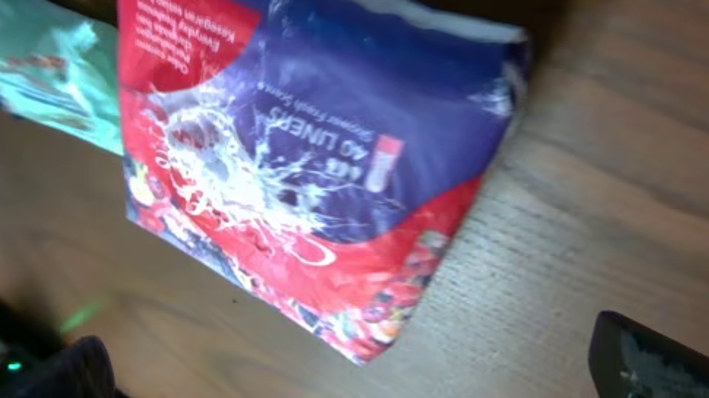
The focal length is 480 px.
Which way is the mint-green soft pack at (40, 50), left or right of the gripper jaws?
Left
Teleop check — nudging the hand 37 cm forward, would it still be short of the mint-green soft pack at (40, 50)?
Nope
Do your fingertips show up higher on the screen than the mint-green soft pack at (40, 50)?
Nope
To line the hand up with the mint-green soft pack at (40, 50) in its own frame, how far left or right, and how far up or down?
14.2 cm to the left / 3.9 cm up
